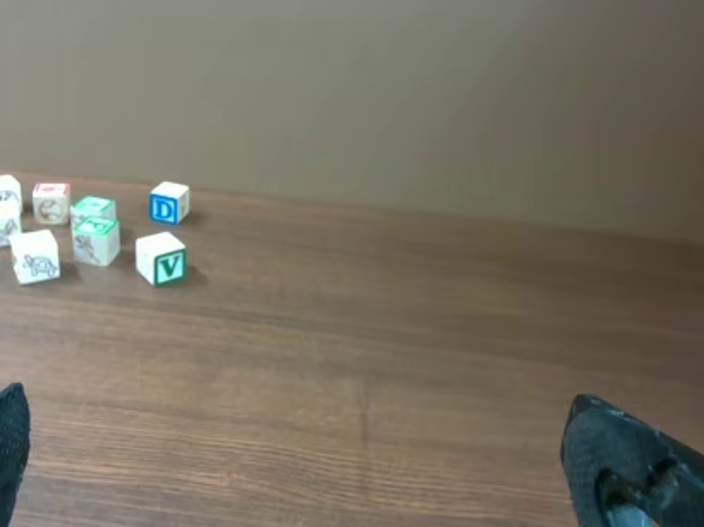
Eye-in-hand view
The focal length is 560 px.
I'm about to grab the green-printed cube near x=98, y=232. How wide is it? 0.035 m.
For my lab report, what is the width of the pale cube near x=158, y=249? 0.039 m.
